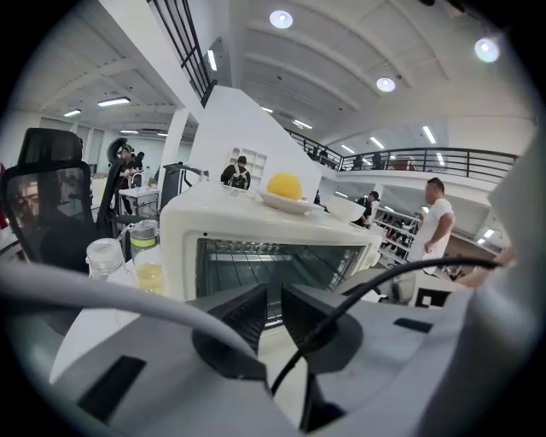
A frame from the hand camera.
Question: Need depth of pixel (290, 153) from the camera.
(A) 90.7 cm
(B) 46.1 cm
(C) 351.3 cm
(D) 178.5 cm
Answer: C

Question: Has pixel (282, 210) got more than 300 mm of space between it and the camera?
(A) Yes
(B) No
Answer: B

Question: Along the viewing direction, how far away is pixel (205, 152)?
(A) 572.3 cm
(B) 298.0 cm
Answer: B

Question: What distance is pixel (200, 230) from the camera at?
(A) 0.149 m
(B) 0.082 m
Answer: B

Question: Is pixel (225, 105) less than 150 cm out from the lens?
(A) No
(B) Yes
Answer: A

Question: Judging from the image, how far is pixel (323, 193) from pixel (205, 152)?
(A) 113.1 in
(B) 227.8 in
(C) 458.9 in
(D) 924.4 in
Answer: B

